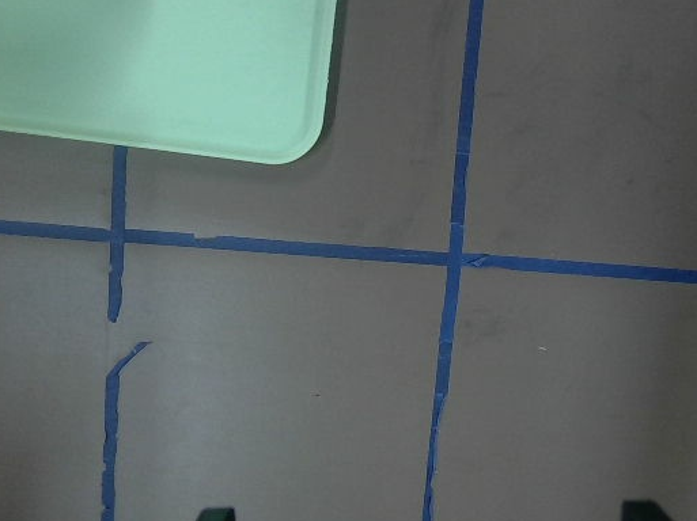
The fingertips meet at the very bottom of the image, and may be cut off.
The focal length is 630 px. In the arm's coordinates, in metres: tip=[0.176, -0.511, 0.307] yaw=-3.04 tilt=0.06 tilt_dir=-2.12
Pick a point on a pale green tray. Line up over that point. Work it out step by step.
Pale green tray: pixel (182, 59)
Where the gripper would land: (382, 348)
Gap right in the image ≈ -0.135 m
Gap up in the image ≈ 0.209 m
Image right, in the arm's axes = (cos(yaw), sin(yaw)) = (cos(-3.04), sin(-3.04)) = (-0.995, -0.101)
Image up, in the arm's axes = (-sin(yaw), cos(yaw)) = (0.101, -0.995)
Move = gap right × image right + gap up × image up = -0.135 × (-0.995, -0.101) + 0.209 × (0.101, -0.995) = (0.155, -0.194) m
New position = tip + move = (0.176, -0.511) + (0.155, -0.194) = (0.331, -0.705) m
Distance to move = √(0.155² + (-0.194)²) = 0.248 m
Already lined up (within 0.02 m)? 0.248 ≥ 0.02, so no
